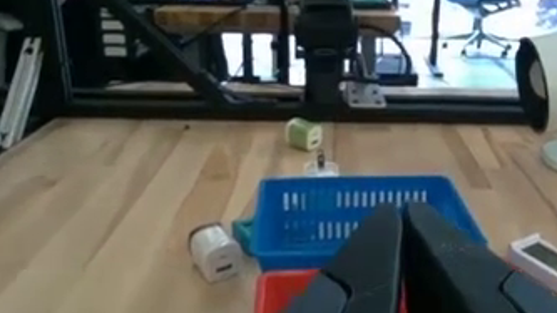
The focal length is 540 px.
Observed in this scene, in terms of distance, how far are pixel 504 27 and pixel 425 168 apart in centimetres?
359.4

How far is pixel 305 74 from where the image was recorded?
2.374 feet

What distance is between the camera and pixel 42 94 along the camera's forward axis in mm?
751

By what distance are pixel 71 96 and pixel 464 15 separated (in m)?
3.559

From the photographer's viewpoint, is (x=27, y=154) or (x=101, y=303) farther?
(x=27, y=154)

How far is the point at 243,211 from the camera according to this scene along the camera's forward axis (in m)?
0.511

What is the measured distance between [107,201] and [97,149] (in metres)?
0.139

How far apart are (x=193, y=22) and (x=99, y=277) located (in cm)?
138.0

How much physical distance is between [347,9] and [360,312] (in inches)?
25.54

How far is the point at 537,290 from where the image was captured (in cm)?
6.6

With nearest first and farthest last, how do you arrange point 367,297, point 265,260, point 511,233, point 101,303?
point 367,297, point 265,260, point 101,303, point 511,233

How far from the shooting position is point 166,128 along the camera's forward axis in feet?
2.361

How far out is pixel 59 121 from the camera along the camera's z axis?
755 mm

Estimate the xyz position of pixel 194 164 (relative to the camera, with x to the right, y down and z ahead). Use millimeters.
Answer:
(-88, 8, 611)

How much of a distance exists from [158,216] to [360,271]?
45.3cm

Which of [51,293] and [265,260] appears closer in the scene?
[265,260]

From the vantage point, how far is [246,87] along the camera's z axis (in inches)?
32.11

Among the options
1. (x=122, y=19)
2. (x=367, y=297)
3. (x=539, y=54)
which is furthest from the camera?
(x=122, y=19)

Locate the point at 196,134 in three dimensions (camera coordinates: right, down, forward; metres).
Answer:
(-0.099, -0.028, 0.698)

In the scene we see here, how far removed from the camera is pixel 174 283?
0.416m

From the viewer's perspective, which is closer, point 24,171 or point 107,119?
point 24,171

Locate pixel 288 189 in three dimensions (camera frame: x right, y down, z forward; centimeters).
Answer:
(0.9, 2.6, 44.0)

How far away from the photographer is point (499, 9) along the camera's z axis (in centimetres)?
367.1
